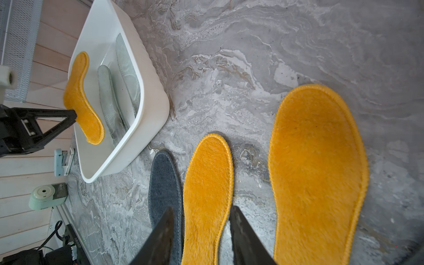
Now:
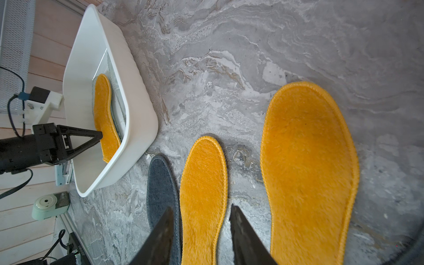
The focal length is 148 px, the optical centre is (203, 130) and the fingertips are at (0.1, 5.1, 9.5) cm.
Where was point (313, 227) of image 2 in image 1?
[319, 228]
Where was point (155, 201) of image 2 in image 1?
[157, 196]
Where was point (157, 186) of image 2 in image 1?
[160, 181]
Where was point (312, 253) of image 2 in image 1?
[317, 254]
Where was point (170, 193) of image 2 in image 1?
[174, 189]
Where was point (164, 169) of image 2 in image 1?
[168, 165]
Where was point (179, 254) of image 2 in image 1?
[180, 250]
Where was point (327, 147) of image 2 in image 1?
[337, 150]
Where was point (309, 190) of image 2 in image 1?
[317, 191]
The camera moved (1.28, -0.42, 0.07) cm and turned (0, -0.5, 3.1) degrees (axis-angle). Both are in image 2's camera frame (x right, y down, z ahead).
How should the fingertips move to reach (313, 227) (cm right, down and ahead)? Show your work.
In image 1: (319, 228)
Lens distortion: small
Without the rotation = (319, 228) rotated by (0, 0.5, -3.1) degrees = (326, 222)
Disparity in x = 326 - 313 = 13 px
Pixels from centre = 326 - 203 = 123 px
Depth = (focal length * move right - pixels from centre * move ahead) / disparity = (148 * 1.28 - 123 * 0.07) / 13 = (189.44 - 8.61) / 13 = 180.83 / 13 = 13.9 cm
Right of the camera: about 10.4 cm
Down from the camera: about 8.5 cm
From the fingertips = (right, down, depth) - fingertips = (10.4, 8.5, 13.9) - (0.1, 5.1, 9.5) = (10.3, 3.4, 4.4) cm
If I closed now, would that point be between the fingertips? no
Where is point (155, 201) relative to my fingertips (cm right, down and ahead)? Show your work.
In image 1: (157, 196)
Lens distortion: small
Without the rotation = (157, 196) rotated by (0, 0.5, -3.1) degrees = (162, 198)
Disparity in x = 162 - 155 = 7 px, too small to triangulate
Depth: about 27.0 cm
Right of the camera: about -8.8 cm
Down from the camera: about 12.0 cm
From the fingertips = (right, down, depth) - fingertips = (-8.8, 12.0, 27.0) - (0.1, 5.1, 9.5) = (-8.9, 6.9, 17.5) cm
If I closed now, would that point be between the fingertips? no
